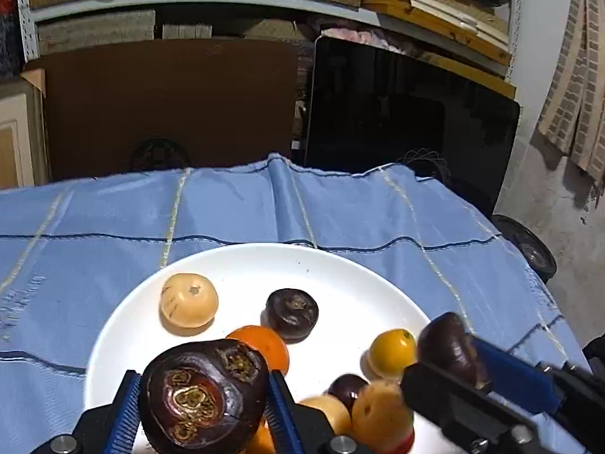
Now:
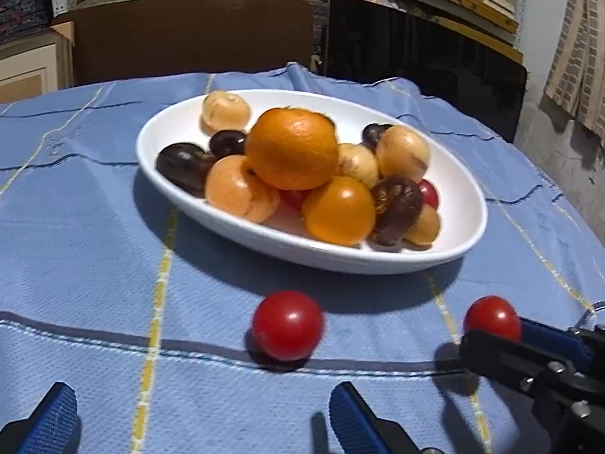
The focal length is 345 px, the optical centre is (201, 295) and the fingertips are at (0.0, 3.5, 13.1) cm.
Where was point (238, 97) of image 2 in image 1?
[202, 279]
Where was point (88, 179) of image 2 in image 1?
[38, 395]
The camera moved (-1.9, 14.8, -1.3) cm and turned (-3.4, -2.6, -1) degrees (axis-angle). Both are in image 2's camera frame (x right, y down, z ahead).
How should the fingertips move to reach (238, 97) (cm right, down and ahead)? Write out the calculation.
In image 1: (202, 279)
Lens distortion: too large to triangulate
Depth ≈ 26.1 cm
Right of the camera ≈ 3.1 cm
Down from the camera ≈ -17.1 cm
Offset = (right, down, depth) - fingertips = (3.1, -17.1, 26.1) - (0.0, 3.5, 13.1) = (3.1, -20.6, 13.0) cm
Between the fingers? no
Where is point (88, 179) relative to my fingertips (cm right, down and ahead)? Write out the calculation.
In image 1: (38, 395)
Lens distortion: too large to triangulate
Depth ≈ 24.2 cm
Right of the camera ≈ -8.6 cm
Down from the camera ≈ -8.8 cm
Offset = (right, down, depth) - fingertips = (-8.6, -8.8, 24.2) - (0.0, 3.5, 13.1) = (-8.6, -12.3, 11.1) cm
Between the fingers? no
